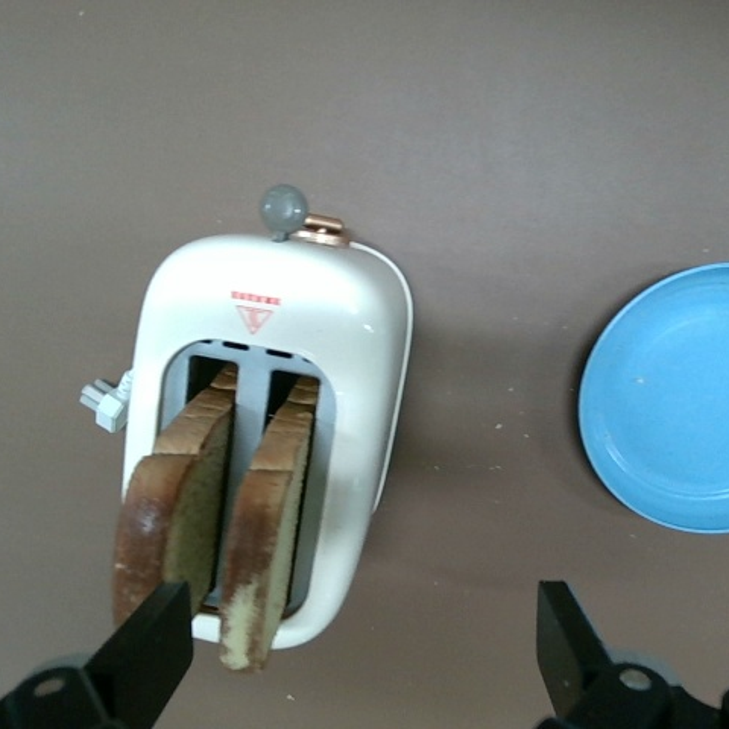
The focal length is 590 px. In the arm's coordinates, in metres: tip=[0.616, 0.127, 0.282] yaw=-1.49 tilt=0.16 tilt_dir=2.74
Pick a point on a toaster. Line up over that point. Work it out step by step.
Toaster: at (354, 381)
Going straight down, the gripper lands at: (417, 366)
Error right in the picture ≈ -0.023 m
Error up in the picture ≈ 0.028 m (measured in the arm's xy plane; from this camera angle, the point appears below the landing spot)
Picture right, in the arm's axes = (cos(yaw), sin(yaw)) = (cos(-1.49), sin(-1.49)) = (0.081, -0.997)
Picture up, in the arm's axes = (-sin(yaw), cos(yaw)) = (0.997, 0.081)
Move = error right · picture right + error up · picture up = -0.023 · (0.081, -0.997) + 0.028 · (0.997, 0.081) = (0.026, 0.025) m
Goal = tip + move = (0.616, 0.127) + (0.026, 0.025) = (0.642, 0.152) m
Distance to move = √(0.026² + 0.025²) = 0.036 m
Already lined up (within 0.02 m)? 0.036 ≥ 0.02, so no
